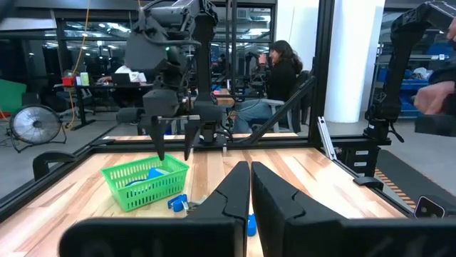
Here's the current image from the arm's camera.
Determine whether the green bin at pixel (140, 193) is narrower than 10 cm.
no

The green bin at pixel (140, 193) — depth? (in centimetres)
43.6 cm

